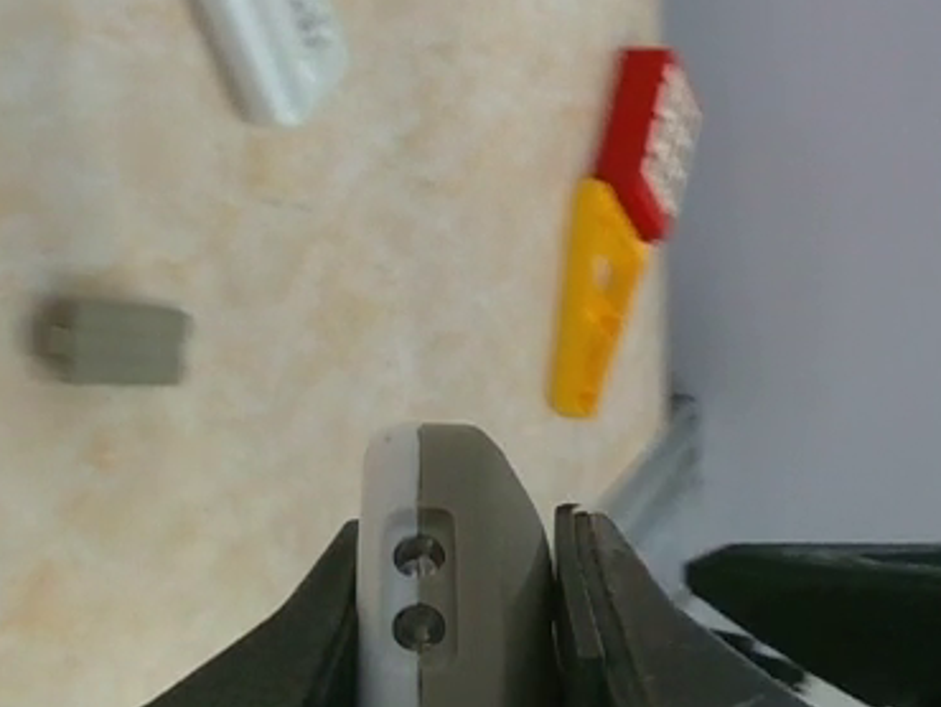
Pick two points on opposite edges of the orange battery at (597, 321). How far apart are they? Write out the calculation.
Physical span ≈ 12.8 cm
Opposite edges: (585, 415), (615, 196)
Span in the image = √((615 - 585)² + (415 - 196)²) = 221 px
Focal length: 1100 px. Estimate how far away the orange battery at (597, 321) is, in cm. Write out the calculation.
Distance = focal length · physical span / span in the image = 1100 · 12.8 / 221 = 63.7 cm
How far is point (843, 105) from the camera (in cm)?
74.4
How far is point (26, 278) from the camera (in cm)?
29.7
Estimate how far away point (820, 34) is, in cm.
73.3
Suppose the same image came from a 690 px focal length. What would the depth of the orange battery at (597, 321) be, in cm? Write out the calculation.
Distance = focal length · physical span / span in the image = 690 · 12.8 / 221 = 40.0 cm
